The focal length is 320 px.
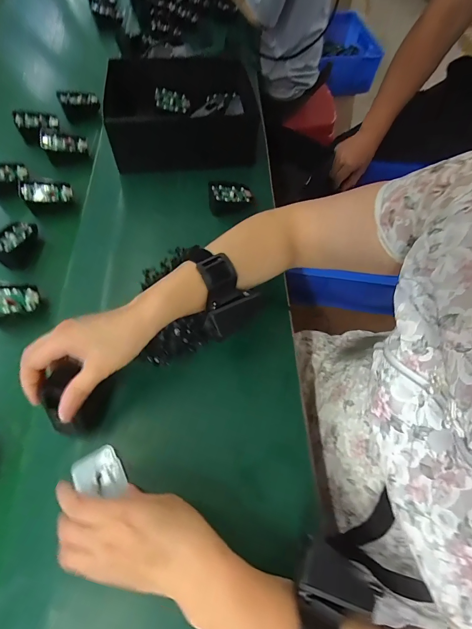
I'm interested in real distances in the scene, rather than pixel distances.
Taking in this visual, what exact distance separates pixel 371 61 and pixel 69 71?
1396mm

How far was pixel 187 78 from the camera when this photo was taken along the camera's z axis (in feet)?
1.837

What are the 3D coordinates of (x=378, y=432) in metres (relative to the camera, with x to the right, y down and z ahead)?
(0.125, 0.103, 0.281)

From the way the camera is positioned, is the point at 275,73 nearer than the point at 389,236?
No

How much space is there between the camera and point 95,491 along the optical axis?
1.033 feet

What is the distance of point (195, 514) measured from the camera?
0.270 m

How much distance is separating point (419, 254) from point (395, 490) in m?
0.183

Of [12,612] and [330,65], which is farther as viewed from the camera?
[330,65]

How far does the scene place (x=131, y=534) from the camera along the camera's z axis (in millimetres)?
247

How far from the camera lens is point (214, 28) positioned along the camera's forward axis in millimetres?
699

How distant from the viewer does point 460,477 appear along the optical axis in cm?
22.0

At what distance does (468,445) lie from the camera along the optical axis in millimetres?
196

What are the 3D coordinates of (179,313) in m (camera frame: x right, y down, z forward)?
(-0.056, -0.001, 0.320)

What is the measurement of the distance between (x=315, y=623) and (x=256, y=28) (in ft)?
3.124

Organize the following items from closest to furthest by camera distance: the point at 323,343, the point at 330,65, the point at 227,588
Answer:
the point at 227,588
the point at 323,343
the point at 330,65

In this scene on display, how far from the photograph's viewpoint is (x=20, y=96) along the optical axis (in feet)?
5.656

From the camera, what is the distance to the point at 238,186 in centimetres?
50.2

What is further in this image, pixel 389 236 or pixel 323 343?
pixel 323 343

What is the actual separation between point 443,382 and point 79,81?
2072 mm

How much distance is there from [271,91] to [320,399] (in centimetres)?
83.3

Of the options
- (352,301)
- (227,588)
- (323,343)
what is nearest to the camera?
(227,588)

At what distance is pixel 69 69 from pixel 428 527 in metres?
2.119

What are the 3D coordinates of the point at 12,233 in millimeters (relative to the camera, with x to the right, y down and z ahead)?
(-303, -110, 437)
